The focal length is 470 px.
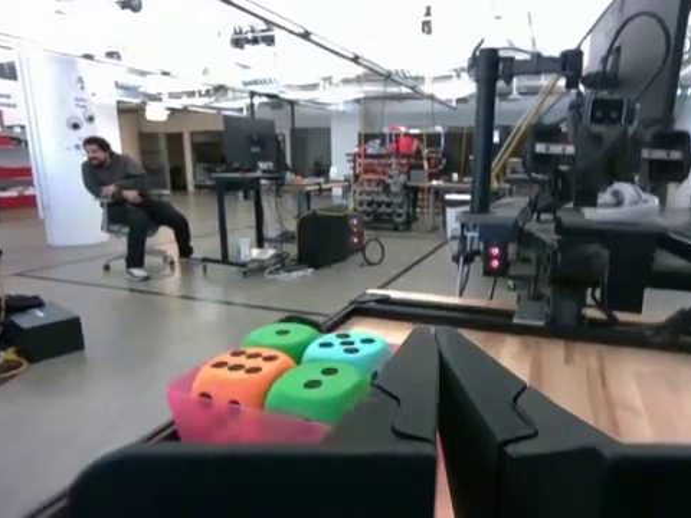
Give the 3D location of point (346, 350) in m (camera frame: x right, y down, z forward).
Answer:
(0.002, 0.096, 0.492)

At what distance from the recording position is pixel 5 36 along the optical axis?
17.146 feet

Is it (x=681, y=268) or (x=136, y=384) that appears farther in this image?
(x=136, y=384)

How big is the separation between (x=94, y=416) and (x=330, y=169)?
4.356m

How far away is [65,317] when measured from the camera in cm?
310.4

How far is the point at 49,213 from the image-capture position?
5.587 metres

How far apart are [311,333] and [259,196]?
170.24 inches

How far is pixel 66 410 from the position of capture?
2.348m

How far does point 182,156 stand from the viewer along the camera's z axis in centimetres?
643.5

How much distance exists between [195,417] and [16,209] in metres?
7.183

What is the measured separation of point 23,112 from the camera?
5.444 meters

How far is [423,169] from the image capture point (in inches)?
228.57

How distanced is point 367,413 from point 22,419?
275.9cm

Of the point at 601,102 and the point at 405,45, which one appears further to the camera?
the point at 405,45

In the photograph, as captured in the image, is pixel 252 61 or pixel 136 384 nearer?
pixel 136 384

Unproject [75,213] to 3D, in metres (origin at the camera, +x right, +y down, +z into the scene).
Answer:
(-3.085, -0.521, 5.680)

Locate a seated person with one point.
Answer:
(123,187)

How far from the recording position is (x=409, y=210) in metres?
5.946
